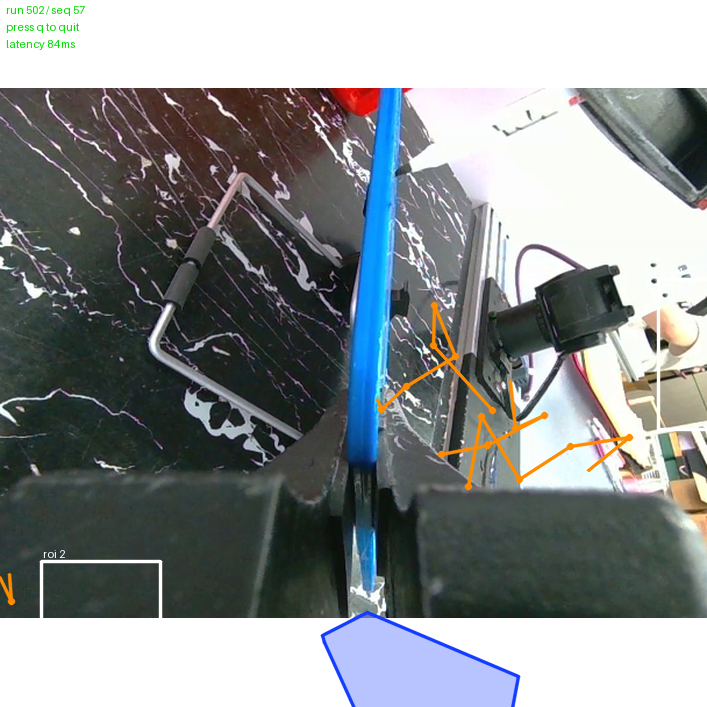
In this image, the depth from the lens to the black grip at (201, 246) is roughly 26 centimetres.
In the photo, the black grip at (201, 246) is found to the left of the gripper.
